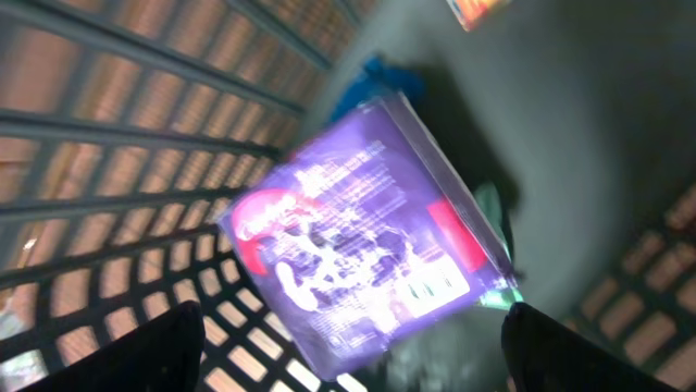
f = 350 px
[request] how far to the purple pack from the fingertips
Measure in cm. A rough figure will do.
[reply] 9cm
